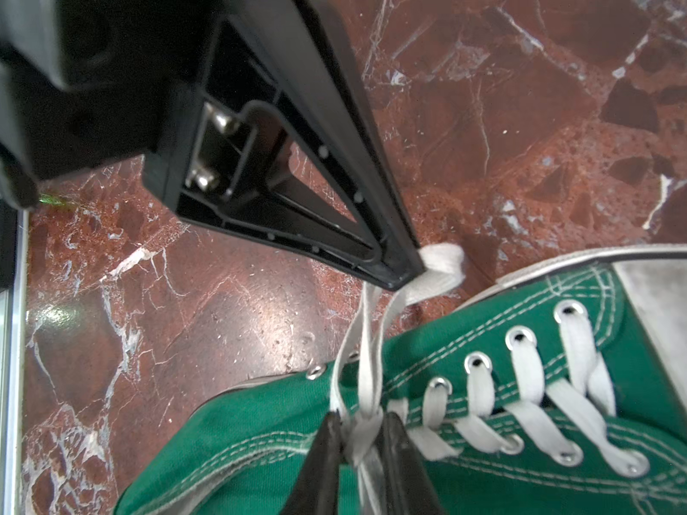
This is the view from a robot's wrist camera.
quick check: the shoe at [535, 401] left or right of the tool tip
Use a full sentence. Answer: For alignment with the shoe at [535, 401], the direction of travel is right.
